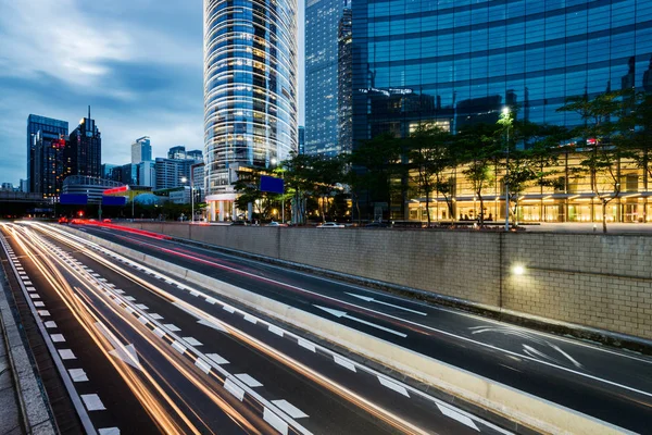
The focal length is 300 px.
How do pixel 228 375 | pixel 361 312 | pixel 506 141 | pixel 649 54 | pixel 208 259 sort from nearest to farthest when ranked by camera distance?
pixel 228 375
pixel 361 312
pixel 506 141
pixel 208 259
pixel 649 54

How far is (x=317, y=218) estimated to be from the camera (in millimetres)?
73562

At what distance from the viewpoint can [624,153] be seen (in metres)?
16.8

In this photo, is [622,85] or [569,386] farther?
[622,85]

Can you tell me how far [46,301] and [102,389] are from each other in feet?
31.9

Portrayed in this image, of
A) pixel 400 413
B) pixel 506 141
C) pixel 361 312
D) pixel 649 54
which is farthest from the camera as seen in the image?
pixel 649 54

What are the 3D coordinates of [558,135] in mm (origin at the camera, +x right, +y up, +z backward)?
(15481, 5475, -19750)

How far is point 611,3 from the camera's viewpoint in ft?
167

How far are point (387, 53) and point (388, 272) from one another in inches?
2414

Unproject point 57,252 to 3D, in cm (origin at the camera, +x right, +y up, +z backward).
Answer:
(-2466, -324, -2714)

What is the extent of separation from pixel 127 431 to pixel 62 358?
4290 mm

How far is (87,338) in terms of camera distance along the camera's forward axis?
368 inches

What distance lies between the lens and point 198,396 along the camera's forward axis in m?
6.56

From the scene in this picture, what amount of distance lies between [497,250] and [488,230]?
1848 millimetres

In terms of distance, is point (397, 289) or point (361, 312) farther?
point (397, 289)

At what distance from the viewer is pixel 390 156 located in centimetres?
3412

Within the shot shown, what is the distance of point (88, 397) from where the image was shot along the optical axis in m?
6.37

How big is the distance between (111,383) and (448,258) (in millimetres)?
14961

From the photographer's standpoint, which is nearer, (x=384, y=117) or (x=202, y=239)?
(x=202, y=239)

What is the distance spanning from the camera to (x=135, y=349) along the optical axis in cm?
870

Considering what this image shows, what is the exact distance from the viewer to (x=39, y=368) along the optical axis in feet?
24.3

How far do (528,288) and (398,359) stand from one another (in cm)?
920

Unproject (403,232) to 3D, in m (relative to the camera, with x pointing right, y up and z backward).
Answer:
(4.75, -0.90, -18.09)
